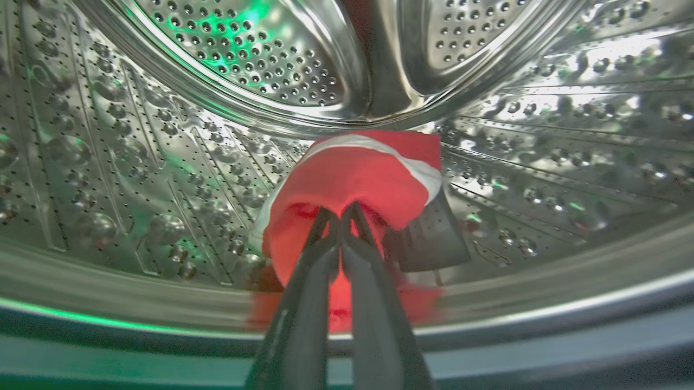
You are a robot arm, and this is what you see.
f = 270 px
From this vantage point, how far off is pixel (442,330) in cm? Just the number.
13.8
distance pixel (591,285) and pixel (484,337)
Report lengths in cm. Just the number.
5.8
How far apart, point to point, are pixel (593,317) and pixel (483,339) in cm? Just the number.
5.0
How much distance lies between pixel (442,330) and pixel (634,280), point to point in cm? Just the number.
9.2
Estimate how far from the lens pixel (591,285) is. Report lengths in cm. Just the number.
12.5
